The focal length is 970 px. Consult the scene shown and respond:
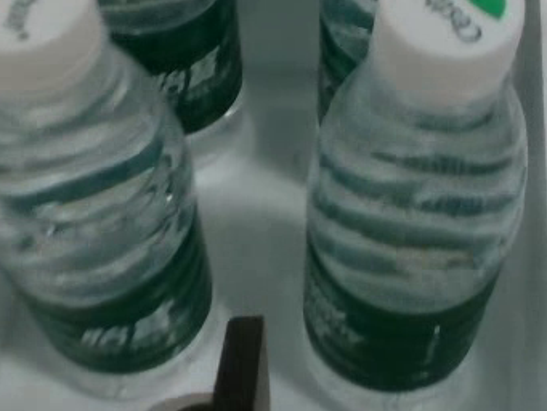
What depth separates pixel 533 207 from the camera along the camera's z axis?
12.72 inches

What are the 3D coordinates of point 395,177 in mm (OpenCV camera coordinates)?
(29, -7, 233)

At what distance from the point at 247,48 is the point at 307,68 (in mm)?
27

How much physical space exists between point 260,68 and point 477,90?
22.7 centimetres

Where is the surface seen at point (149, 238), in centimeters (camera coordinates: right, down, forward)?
(-3.3, 0.9, 26.5)

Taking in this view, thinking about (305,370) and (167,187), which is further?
(305,370)

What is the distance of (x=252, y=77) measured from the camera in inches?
16.79

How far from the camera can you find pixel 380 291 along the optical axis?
26.3cm

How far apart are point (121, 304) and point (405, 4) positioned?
126 mm

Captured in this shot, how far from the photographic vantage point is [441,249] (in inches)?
9.69

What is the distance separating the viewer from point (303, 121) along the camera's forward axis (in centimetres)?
41.6

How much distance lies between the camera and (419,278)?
25.5 cm

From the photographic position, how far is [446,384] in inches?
13.23

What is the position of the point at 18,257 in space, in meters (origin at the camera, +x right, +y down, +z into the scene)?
(-0.067, 0.014, 0.258)

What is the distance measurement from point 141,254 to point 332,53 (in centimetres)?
10.4

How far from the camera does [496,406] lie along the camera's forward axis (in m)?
0.343

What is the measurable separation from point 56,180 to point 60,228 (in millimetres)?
16

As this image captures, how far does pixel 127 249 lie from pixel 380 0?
10.0 cm

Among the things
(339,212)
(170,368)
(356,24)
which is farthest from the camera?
(170,368)

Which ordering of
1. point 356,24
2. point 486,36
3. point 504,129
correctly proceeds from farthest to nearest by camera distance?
point 356,24 → point 504,129 → point 486,36

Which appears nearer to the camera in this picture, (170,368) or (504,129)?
(504,129)

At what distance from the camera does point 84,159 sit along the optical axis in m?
0.236

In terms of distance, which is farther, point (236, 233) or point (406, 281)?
point (236, 233)
